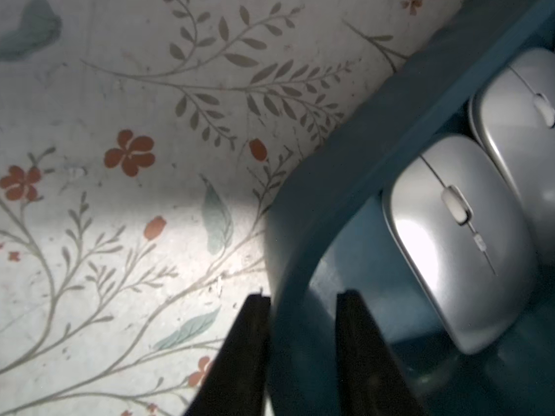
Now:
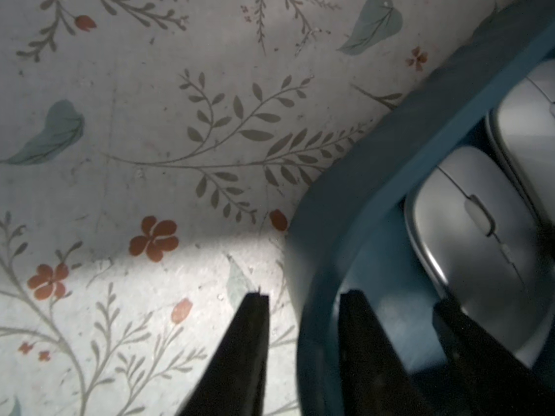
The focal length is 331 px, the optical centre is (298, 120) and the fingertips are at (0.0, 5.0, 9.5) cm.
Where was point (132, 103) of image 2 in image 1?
[112, 10]
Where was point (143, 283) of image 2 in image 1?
[117, 196]
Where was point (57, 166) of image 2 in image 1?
[31, 66]
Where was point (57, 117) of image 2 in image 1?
[33, 15]
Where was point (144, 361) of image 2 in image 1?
[115, 273]
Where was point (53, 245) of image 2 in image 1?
[26, 147]
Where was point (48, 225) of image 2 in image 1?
[21, 126]
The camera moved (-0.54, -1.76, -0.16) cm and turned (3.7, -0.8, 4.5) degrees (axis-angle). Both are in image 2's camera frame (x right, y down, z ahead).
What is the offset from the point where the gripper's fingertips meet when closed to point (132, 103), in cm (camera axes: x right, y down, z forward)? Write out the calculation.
In image 1: (112, 10)
Lens distortion: small, but non-square pixels can throw off triangulation
Depth ≈ 12.0 cm
Right of the camera = (x − centre x) × depth / focal length = (132 − 298) × 12.0 / 331 = -6.0 cm
Down from the camera = (y − centre y) × depth / focal length = (103 − 120) × 12.0 / 331 = -0.6 cm
Offset = (right, down, depth) − fingertips = (-6.0, -0.6, 12.0) − (0.0, 5.0, 9.5) = (-6.0, -5.6, 2.5) cm
Would closing now pinch that exact spot? no
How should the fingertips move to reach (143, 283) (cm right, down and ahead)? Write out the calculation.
In image 1: (117, 196)
Lens distortion: small, but non-square pixels can throw off triangulation
Depth ≈ 12.4 cm
Right of the camera ≈ -5.8 cm
Down from the camera ≈ 5.7 cm
Offset = (right, down, depth) − fingertips = (-5.8, 5.7, 12.4) − (0.0, 5.0, 9.5) = (-5.8, 0.7, 2.9) cm
Would closing now pinch that exact spot? no
